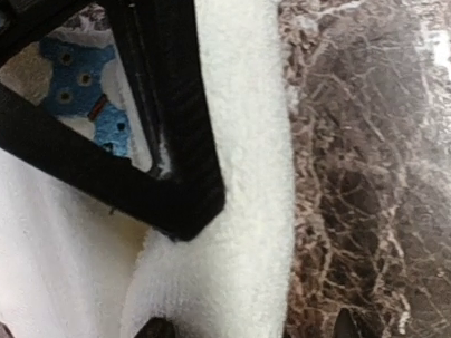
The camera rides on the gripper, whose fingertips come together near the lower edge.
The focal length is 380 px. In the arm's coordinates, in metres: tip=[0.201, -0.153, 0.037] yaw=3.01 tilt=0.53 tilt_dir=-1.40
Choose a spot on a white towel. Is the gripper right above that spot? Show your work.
White towel: at (66, 271)
Spot straight below the gripper: (255, 333)
Offset right in the image ≈ -0.064 m
Offset up in the image ≈ 0.010 m
Image right, in the arm's axes = (cos(yaw), sin(yaw)) = (cos(3.01), sin(3.01)) = (-0.991, 0.131)
Image up, in the arm's axes = (-sin(yaw), cos(yaw)) = (-0.131, -0.991)
Move = offset right · image right + offset up · image up = -0.064 · (-0.991, 0.131) + 0.010 · (-0.131, -0.991) = (0.062, -0.018) m
Goal = tip + move = (0.201, -0.153) + (0.062, -0.018) = (0.263, -0.171) m
Distance to move = √(0.062² + (-0.018)²) = 0.065 m
Lined up (within 0.02 m)? 0.065 ≥ 0.02, so no
